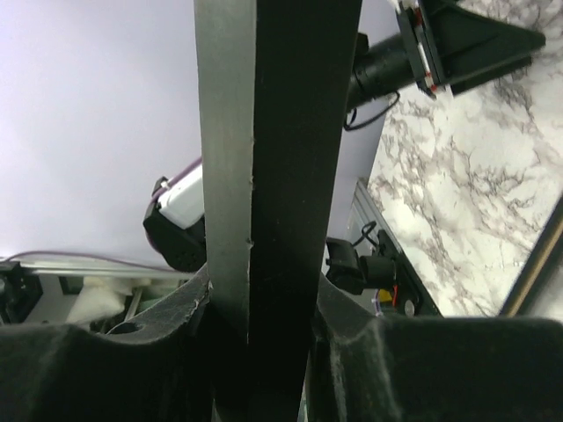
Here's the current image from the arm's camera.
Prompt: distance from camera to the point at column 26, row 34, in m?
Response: It's about 0.63m away.

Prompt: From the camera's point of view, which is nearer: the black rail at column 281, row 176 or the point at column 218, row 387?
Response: Looks like the black rail at column 281, row 176.

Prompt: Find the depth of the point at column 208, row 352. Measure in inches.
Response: Estimated at 3in.

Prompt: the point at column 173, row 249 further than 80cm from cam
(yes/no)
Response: no

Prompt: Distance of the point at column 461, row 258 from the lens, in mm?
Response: 459mm.

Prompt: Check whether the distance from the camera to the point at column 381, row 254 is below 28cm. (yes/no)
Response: no

